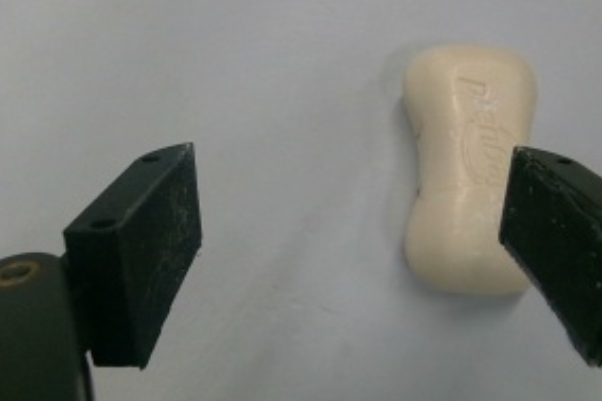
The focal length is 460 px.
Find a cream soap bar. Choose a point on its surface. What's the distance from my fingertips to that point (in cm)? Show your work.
Where the fingertips would meet: at (342, 167), depth ≈ 10.8 cm
Cream soap bar: at (469, 164), depth ≈ 15.9 cm
Forward = object depth − fingertip depth = 15.9 − 10.8 = 5.1 cm
Right of the fingertips ≈ 4.6 cm
Down from the fingertips ≈ -0.3 cm
Total distance = √(forward² + right² + down²) = √(5.1² + 4.6² + (-0.3)²) = 6.9 cm
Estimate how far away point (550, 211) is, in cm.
9.0
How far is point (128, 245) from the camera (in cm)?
7.4
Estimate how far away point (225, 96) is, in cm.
19.2
